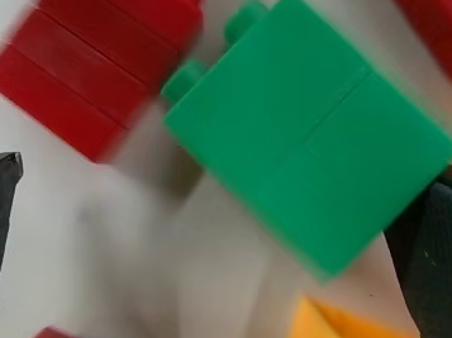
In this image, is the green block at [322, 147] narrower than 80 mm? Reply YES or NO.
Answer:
YES
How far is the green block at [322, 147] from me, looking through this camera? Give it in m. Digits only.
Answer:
0.081
